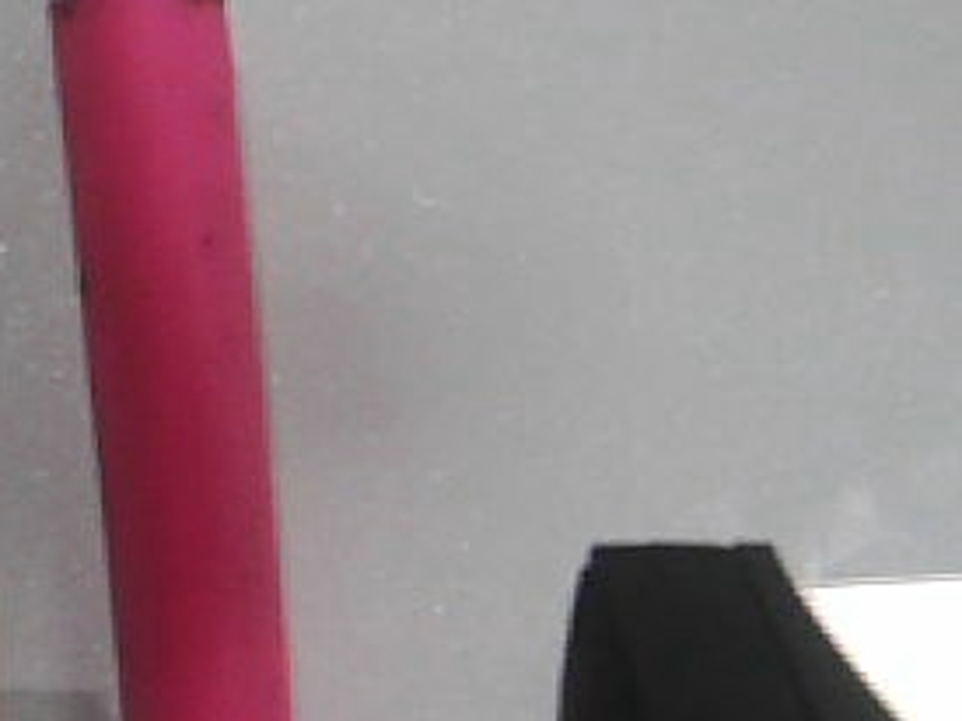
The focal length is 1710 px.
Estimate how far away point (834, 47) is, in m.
0.168
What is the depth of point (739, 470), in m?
0.169
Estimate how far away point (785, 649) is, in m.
0.101
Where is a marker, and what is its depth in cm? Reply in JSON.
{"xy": [141, 36], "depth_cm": 14.7}
